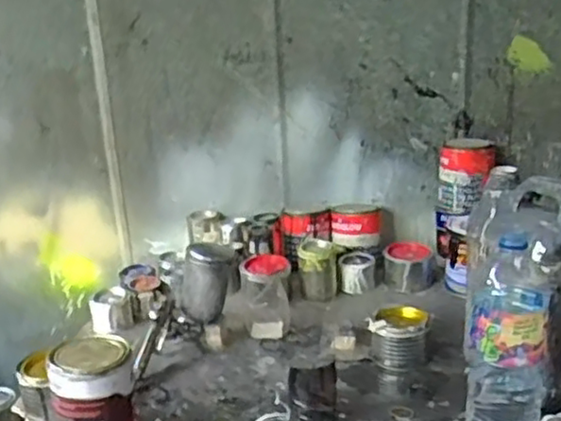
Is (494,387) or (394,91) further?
(394,91)

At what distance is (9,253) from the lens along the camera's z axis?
5.692 ft

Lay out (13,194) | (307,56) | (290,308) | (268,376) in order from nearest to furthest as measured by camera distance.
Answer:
(268,376)
(290,308)
(307,56)
(13,194)

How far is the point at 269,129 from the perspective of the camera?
4.988ft

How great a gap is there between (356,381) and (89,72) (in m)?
0.91

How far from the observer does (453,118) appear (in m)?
1.50

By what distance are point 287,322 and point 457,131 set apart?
579mm

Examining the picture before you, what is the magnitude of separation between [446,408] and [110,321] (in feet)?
2.05

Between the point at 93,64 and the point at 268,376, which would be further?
the point at 93,64

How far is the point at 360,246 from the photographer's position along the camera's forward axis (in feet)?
4.85

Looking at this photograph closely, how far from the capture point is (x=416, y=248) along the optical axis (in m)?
1.41

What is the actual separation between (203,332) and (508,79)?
2.693 feet

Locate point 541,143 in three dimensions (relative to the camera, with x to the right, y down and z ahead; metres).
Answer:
(0.573, -0.146, 1.517)

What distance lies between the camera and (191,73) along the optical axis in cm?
153.3

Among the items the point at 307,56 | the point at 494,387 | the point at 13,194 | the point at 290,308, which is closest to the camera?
the point at 494,387

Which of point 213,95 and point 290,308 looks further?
point 213,95

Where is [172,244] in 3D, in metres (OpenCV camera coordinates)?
(-0.256, 0.081, 1.645)

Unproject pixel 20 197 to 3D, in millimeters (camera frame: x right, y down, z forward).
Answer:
(-625, -31, 1681)

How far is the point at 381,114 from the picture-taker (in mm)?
1504

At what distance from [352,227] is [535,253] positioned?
0.59 metres

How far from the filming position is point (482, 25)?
146.6 cm

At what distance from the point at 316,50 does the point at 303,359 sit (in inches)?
26.15

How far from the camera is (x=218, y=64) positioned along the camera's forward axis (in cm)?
152.2
